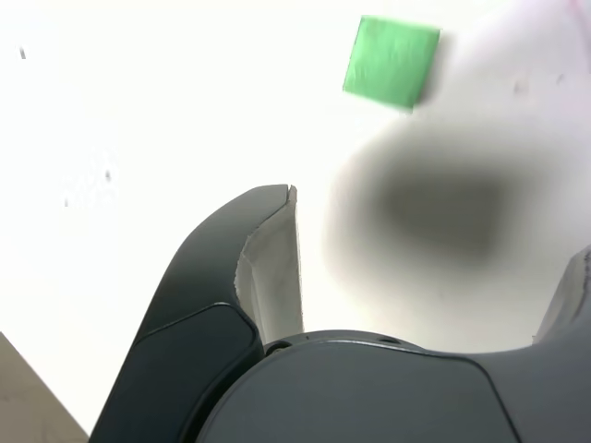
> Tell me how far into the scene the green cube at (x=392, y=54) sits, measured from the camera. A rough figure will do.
approximately 18cm
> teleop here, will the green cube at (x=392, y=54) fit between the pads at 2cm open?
no
